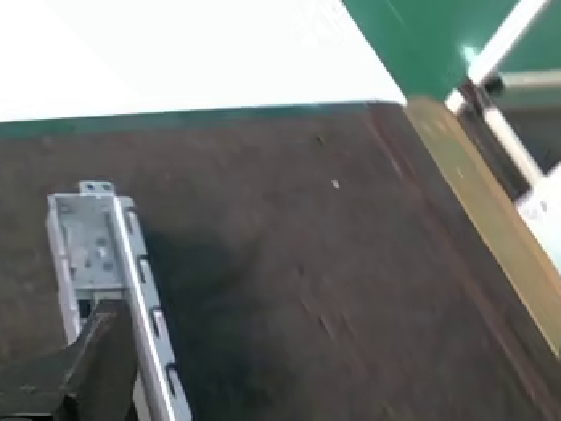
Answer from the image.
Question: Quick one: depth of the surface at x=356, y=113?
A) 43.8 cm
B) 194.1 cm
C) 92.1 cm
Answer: A) 43.8 cm

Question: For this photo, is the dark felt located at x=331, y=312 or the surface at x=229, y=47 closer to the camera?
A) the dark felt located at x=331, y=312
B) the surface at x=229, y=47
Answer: A) the dark felt located at x=331, y=312

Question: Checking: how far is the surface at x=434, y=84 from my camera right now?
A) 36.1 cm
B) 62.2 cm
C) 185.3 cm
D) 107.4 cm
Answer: C) 185.3 cm

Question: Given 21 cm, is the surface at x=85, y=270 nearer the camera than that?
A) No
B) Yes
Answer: A) No

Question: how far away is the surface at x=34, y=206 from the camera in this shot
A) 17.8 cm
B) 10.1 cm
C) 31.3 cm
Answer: C) 31.3 cm

